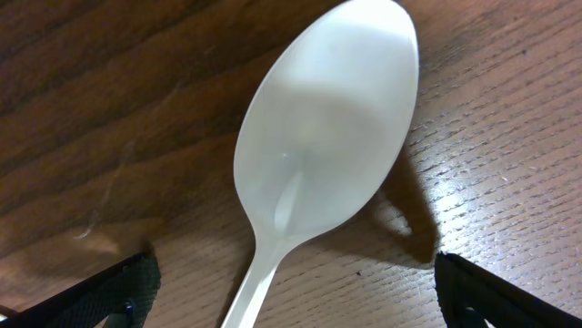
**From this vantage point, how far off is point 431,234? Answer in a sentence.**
The distance from the camera to point 431,234 is 95 millimeters.

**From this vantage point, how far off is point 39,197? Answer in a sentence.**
The distance from the camera to point 39,197 is 85 millimeters.

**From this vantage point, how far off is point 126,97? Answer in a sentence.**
The distance from the camera to point 126,97 is 75 millimeters.

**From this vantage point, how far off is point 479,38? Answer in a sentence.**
The distance from the camera to point 479,38 is 73 millimeters.

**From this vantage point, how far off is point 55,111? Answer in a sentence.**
The distance from the camera to point 55,111 is 76 millimeters.

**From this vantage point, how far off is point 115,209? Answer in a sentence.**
The distance from the camera to point 115,209 is 87 millimeters.

